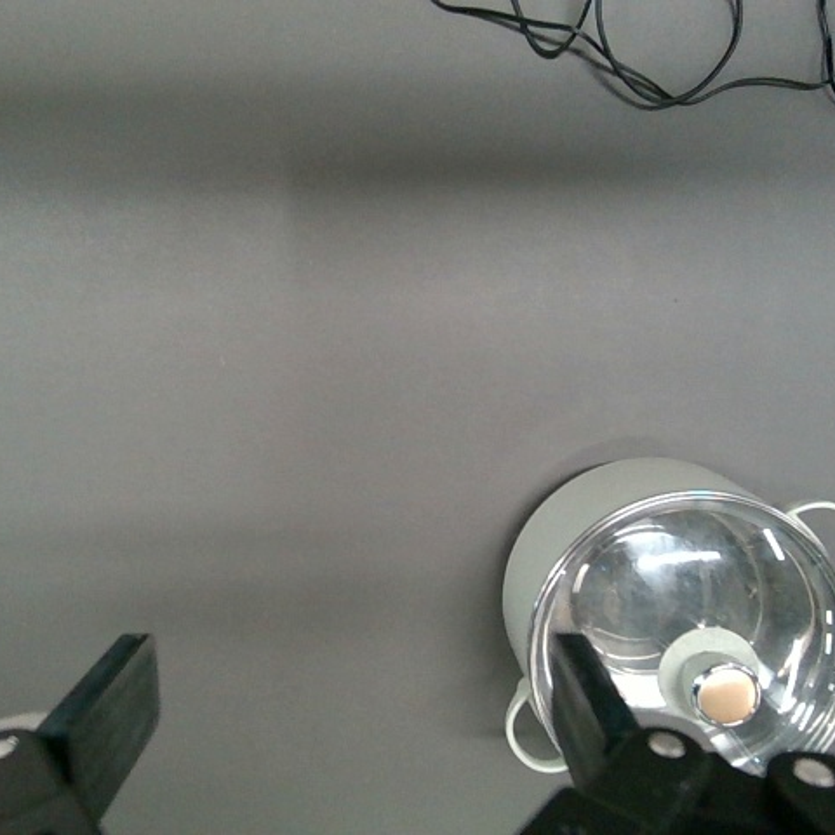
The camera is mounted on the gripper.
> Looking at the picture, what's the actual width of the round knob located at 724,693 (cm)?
About 3.9 cm
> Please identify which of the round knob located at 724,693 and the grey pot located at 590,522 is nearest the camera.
The round knob
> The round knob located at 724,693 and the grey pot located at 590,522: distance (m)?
About 0.137 m
